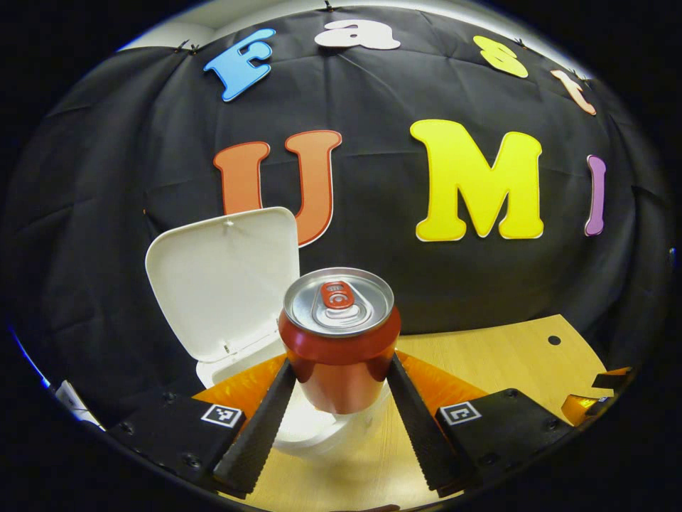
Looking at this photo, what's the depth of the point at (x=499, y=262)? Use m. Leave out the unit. 0.439
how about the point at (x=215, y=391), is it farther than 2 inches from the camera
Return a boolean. true
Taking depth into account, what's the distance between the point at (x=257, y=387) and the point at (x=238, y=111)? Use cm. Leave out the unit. 63.9
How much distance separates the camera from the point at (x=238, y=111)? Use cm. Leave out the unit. 42.6
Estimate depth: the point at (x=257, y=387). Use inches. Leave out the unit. 3.6
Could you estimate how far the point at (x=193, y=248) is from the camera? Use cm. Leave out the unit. 18.8
